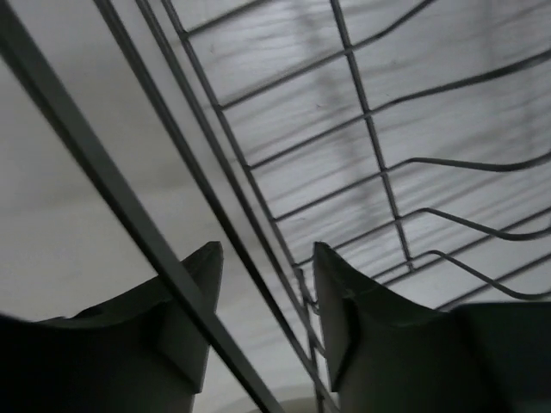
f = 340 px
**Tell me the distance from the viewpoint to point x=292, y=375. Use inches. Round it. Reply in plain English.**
The distance between the lens and point x=292, y=375 is 10 inches.

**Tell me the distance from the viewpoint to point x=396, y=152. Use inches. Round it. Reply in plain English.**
The distance between the lens and point x=396, y=152 is 8 inches.

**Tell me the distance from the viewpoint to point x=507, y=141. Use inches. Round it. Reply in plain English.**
The distance between the lens and point x=507, y=141 is 8 inches.

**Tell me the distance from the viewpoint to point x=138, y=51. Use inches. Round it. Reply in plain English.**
The distance between the lens and point x=138, y=51 is 6 inches.

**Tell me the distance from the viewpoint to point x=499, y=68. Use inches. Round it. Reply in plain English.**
The distance between the lens and point x=499, y=68 is 7 inches.

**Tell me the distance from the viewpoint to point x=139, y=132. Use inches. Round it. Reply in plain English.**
The distance between the lens and point x=139, y=132 is 6 inches.

